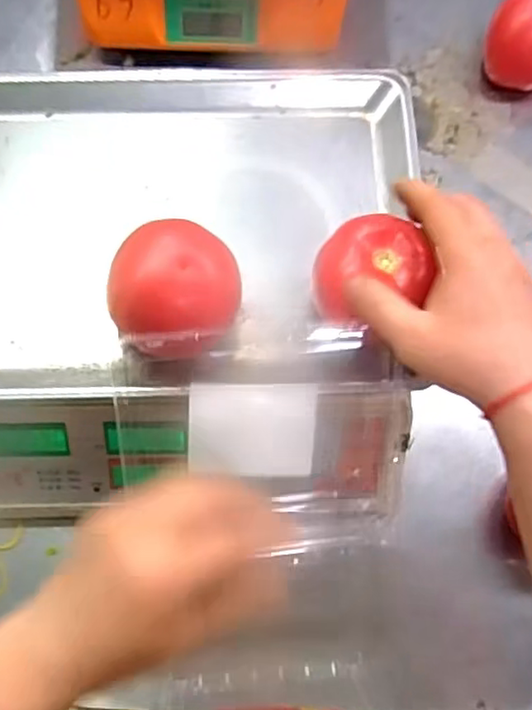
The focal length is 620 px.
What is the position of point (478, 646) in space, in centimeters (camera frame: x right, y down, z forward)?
(16.5, 22.6, 46.3)

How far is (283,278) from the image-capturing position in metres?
0.45

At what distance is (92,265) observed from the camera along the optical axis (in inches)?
17.45

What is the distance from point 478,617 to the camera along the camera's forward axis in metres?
0.47

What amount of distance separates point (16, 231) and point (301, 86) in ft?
0.76

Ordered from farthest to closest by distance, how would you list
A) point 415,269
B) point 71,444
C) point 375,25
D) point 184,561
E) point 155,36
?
point 375,25, point 155,36, point 71,444, point 415,269, point 184,561

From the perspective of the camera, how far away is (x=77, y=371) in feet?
1.33

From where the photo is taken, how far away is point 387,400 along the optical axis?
44.4 cm

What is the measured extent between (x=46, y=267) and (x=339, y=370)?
21.4 cm

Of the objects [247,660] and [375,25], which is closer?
[247,660]

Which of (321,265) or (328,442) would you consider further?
(328,442)

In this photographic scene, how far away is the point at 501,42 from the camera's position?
0.62 meters

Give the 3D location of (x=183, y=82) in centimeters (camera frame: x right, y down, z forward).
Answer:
(-6.2, -19.4, 49.2)

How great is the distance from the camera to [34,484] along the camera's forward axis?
1.442ft

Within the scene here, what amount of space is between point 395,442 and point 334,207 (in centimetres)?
17.2

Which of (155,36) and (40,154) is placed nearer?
(40,154)

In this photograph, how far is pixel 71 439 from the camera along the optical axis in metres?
0.43

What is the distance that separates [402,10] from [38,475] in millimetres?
555

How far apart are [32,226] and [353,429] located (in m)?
0.27

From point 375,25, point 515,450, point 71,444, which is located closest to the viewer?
point 515,450

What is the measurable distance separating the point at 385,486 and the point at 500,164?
0.33 m

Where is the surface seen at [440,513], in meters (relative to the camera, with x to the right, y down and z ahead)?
(0.141, 0.130, 0.499)

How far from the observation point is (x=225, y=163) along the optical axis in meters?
0.48
